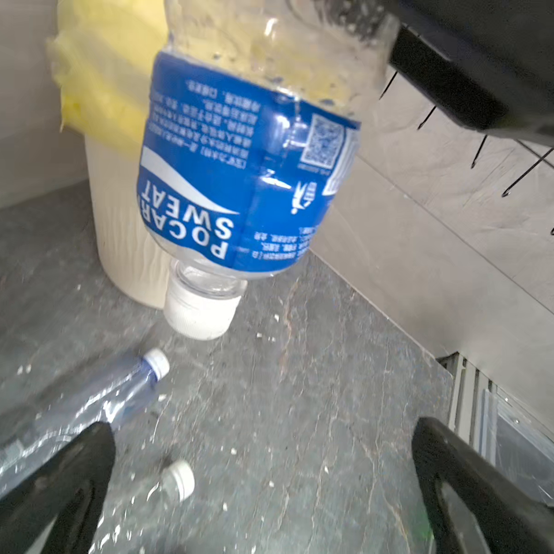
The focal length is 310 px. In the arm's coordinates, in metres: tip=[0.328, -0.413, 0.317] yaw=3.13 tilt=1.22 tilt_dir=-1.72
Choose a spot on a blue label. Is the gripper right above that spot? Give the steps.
Blue label: at (248, 156)
Spot straight below the gripper: (153, 523)
Error right in the picture: about -0.025 m, after correcting for the viewing angle (in raw pixels, the point is right of the landing spot)
Error up in the picture: about 0.047 m
Picture right, in the arm's axes = (cos(yaw), sin(yaw)) = (cos(3.13), sin(3.13)) = (-1.000, 0.012)
Picture up, in the arm's axes = (-sin(yaw), cos(yaw)) = (-0.012, -1.000)
Move = error right * picture right + error up * picture up = -0.025 * (-1.000, 0.012) + 0.047 * (-0.012, -1.000) = (0.024, -0.047) m
New position = tip + move = (0.328, -0.413) + (0.024, -0.047) = (0.352, -0.460) m
Length of the move = sqrt(0.024^2 + (-0.047)^2) = 0.053 m
Lined up (within 0.02 m)? 0.053 >= 0.02, so no
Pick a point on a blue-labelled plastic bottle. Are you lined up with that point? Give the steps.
Blue-labelled plastic bottle: at (270, 72)
Spot straight below the gripper: (153, 523)
Error right in the picture: about -0.025 m, after correcting for the viewing angle (in raw pixels, the point is right of the landing spot)
Error up in the picture: about 0.058 m
Picture right, in the arm's axes = (cos(yaw), sin(yaw)) = (cos(3.13), sin(3.13)) = (-1.000, 0.012)
Picture up, in the arm's axes = (-sin(yaw), cos(yaw)) = (-0.012, -1.000)
Move = error right * picture right + error up * picture up = -0.025 * (-1.000, 0.012) + 0.058 * (-0.012, -1.000) = (0.024, -0.058) m
New position = tip + move = (0.328, -0.413) + (0.024, -0.058) = (0.352, -0.471) m
Length of the move = sqrt(0.024^2 + (-0.058)^2) = 0.063 m
Lined up (within 0.02 m)? 0.063 >= 0.02, so no
